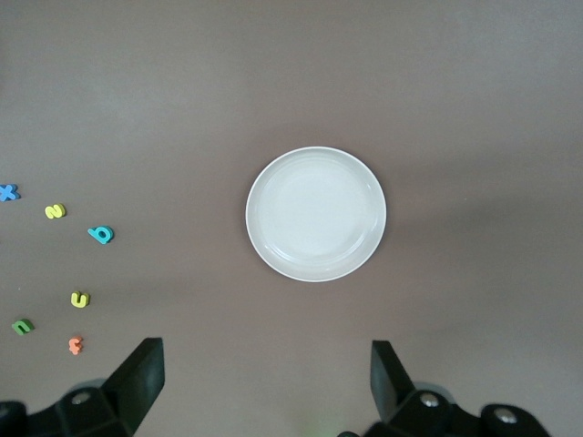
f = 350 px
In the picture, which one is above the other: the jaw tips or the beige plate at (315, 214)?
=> the beige plate at (315, 214)
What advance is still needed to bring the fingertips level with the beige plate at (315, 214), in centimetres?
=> 35.9
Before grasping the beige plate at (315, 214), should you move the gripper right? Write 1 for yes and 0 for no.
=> 1
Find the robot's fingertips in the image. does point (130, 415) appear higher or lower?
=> lower
